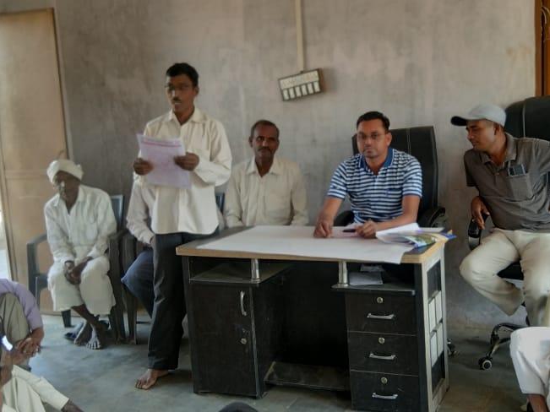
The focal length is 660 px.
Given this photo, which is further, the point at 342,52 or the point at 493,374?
the point at 342,52

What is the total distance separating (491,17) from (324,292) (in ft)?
5.99

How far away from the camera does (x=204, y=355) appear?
10.4 feet

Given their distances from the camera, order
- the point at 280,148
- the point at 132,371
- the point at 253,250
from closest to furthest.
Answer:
the point at 253,250 → the point at 132,371 → the point at 280,148

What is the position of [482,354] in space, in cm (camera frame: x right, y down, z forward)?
(112, 80, 351)

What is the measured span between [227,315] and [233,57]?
2.01 metres

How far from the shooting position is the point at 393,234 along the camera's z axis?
286cm

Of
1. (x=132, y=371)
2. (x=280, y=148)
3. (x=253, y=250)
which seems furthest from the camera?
(x=280, y=148)

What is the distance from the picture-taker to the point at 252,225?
387cm

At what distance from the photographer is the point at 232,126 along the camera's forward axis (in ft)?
14.7

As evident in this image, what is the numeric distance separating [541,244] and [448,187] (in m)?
0.91

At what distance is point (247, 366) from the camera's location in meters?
3.08

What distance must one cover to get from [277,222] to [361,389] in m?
1.39

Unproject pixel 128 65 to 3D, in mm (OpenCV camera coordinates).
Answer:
(-1039, -1004, 4798)

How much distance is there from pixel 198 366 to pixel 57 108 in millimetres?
2570

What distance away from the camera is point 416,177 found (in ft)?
10.6

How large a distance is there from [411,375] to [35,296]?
9.14ft

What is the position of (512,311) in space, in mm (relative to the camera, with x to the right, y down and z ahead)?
(1179, 527, 3223)

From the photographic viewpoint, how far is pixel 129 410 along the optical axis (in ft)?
10.4

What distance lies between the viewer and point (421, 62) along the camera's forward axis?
3.87 meters

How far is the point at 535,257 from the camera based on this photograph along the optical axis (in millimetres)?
3057

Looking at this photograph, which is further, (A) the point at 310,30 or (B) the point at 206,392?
(A) the point at 310,30

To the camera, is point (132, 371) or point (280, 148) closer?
point (132, 371)
